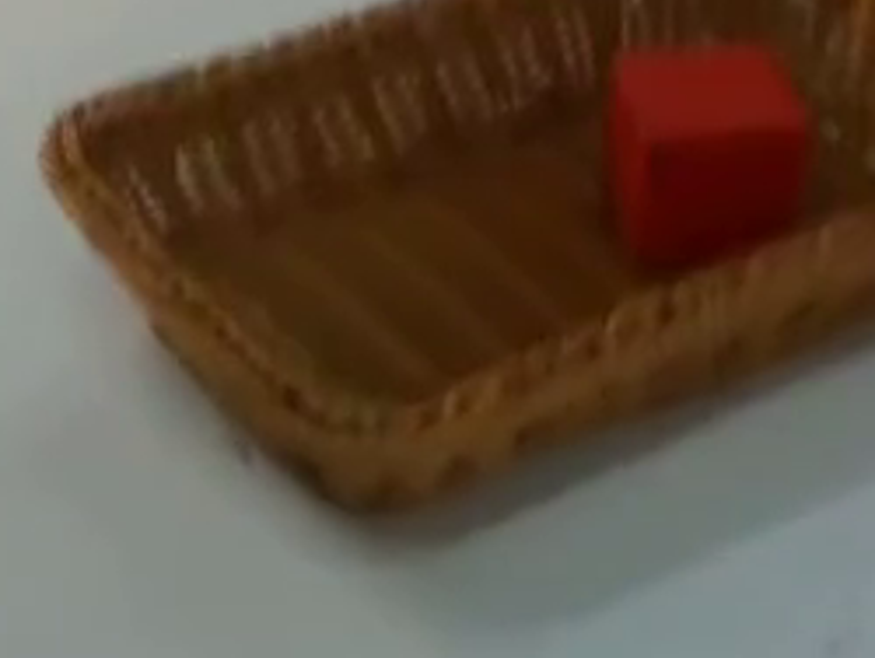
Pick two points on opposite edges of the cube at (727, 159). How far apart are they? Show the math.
True span ≈ 6.0 cm
Edges: (610, 159), (810, 159)
Span in pixels = 810 − 610 = 200 px
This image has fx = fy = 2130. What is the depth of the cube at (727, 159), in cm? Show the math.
Depth = focal length × true span / span in pixels = 2130 × 6.0 / 200 = 63.9 cm
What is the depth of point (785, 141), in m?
0.644
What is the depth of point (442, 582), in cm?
59.2
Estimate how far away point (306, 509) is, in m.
0.619
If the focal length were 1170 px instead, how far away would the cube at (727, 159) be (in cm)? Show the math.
Depth = focal length × true span / span in pixels = 1170 × 6.0 / 200 = 35.1 cm
